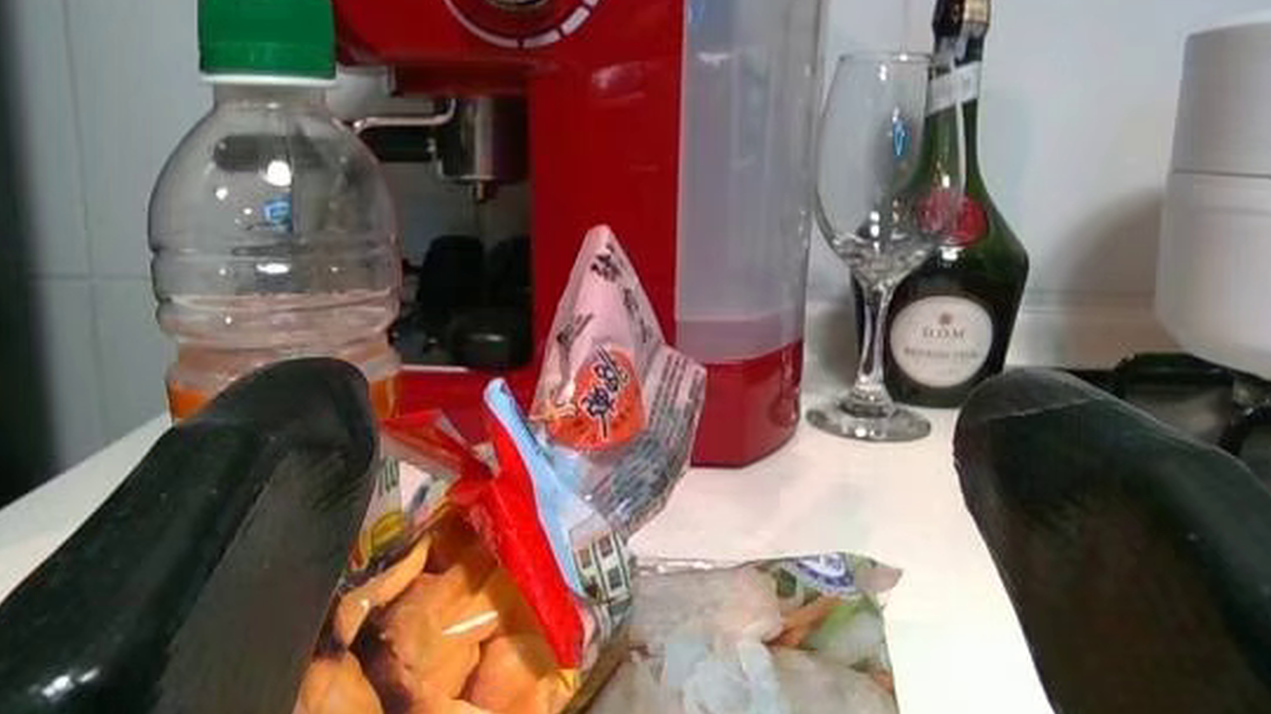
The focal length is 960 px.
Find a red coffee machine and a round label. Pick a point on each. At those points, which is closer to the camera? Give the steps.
Red coffee machine: pixel (595, 22), depth ≈ 42.9 cm
Round label: pixel (938, 334), depth ≈ 56.1 cm
Compare the depths: 42.9 < 56.1
Answer: red coffee machine
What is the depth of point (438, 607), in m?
0.196
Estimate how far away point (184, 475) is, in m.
0.069
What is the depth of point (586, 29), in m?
0.430
